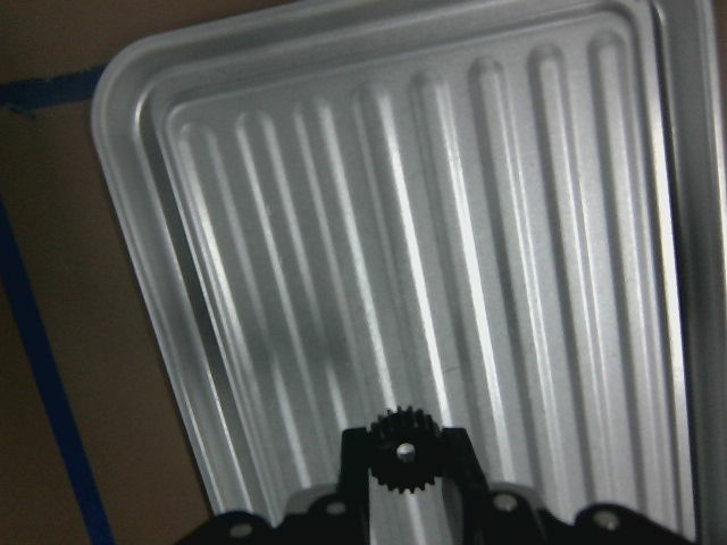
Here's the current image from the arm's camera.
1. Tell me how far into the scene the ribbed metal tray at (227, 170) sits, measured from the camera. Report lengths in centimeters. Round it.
Maybe 18 cm.
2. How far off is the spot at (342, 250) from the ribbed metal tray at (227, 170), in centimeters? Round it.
Approximately 5 cm.
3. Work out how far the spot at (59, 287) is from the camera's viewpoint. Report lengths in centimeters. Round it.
The spot at (59, 287) sits about 19 cm away.
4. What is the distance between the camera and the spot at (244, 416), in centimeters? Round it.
The spot at (244, 416) sits about 20 cm away.
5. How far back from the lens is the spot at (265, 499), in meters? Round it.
About 0.21 m.
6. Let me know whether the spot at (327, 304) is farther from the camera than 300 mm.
No
